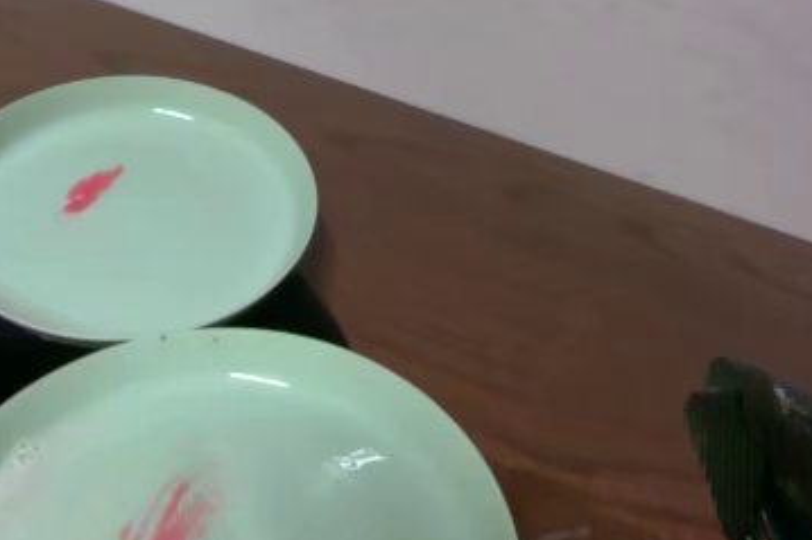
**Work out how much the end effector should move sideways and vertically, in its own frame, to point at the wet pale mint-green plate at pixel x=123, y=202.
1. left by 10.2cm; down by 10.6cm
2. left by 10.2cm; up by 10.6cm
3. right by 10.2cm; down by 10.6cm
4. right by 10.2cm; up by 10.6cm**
1

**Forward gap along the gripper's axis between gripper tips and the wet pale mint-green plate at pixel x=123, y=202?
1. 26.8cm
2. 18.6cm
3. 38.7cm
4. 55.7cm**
1

